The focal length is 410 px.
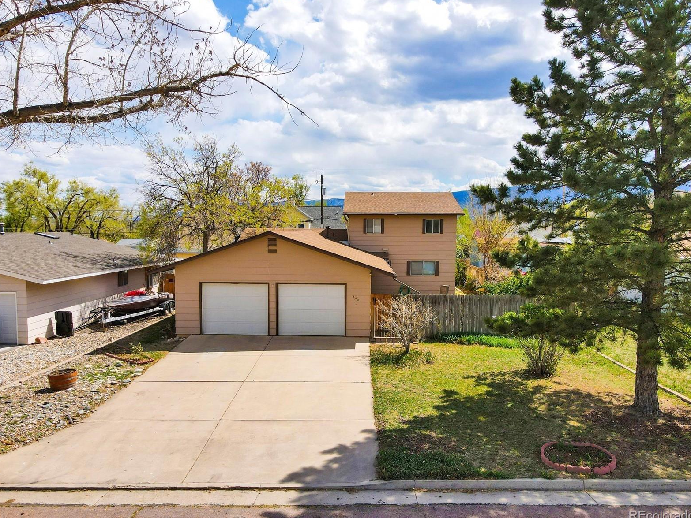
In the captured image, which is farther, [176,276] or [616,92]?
[176,276]

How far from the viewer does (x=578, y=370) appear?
1136 cm

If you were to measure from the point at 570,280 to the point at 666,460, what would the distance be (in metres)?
3.12

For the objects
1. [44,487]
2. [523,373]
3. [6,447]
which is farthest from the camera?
[523,373]

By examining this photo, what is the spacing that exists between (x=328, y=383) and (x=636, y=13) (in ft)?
32.1

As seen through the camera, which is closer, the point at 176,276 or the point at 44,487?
the point at 44,487

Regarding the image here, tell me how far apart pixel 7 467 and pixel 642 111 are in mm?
12340

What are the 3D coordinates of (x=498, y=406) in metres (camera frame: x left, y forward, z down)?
(-3.21, 8.64, 3.09)

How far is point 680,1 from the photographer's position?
6.99 m

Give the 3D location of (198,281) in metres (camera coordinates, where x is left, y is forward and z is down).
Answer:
(5.24, 14.83, 0.82)

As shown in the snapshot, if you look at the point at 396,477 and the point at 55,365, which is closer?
the point at 396,477

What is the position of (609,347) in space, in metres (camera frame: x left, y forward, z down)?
(-8.73, 13.68, 2.94)

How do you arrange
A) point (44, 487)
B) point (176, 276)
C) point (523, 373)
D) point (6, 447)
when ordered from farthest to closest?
1. point (176, 276)
2. point (523, 373)
3. point (6, 447)
4. point (44, 487)

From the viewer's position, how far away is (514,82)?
8.76m

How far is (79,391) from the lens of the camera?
9385 millimetres

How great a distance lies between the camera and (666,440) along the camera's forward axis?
7058mm

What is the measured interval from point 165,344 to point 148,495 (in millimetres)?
8762

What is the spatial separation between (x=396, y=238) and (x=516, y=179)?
13224 millimetres

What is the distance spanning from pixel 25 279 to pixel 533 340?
15832 millimetres

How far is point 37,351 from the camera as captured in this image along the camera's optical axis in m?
13.1

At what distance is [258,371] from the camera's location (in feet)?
36.2

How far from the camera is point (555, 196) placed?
8.84 metres

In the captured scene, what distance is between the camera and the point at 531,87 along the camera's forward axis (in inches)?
338
